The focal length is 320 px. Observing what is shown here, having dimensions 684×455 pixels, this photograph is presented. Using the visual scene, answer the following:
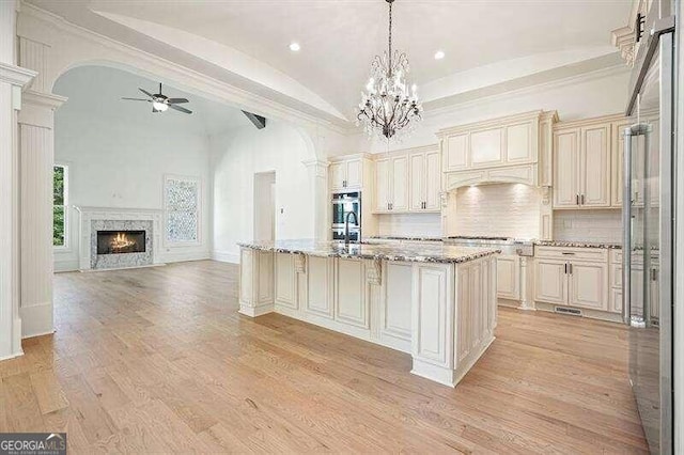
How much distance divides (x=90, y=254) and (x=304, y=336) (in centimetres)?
671

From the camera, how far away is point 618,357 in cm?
265

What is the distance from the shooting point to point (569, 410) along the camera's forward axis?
6.21 feet

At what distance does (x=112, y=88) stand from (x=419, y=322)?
819 cm

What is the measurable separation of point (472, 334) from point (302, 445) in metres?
1.53

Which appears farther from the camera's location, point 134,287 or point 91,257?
point 91,257

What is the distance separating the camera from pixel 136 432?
5.45 feet

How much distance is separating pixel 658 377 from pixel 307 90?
18.1 ft

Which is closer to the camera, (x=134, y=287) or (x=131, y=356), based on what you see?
(x=131, y=356)

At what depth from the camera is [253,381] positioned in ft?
7.25

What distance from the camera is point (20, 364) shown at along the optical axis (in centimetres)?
242

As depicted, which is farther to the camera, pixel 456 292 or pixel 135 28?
pixel 135 28

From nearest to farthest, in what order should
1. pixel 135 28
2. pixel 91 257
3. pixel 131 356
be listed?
pixel 131 356, pixel 135 28, pixel 91 257

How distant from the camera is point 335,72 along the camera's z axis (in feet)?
16.5

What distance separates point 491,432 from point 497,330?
185 centimetres

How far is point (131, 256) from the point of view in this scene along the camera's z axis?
7.82 metres

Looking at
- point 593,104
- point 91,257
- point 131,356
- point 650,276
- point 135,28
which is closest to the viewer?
point 650,276

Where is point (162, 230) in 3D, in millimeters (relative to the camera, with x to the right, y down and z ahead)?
(-4787, 71, 8477)

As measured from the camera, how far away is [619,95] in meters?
4.12

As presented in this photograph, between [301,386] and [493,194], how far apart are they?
4.18 meters

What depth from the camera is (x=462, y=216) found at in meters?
5.29

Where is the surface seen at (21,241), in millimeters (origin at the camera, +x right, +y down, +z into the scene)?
(-2931, 132, 2902)

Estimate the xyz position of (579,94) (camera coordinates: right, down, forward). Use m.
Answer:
(3.29, -1.84, 4.38)
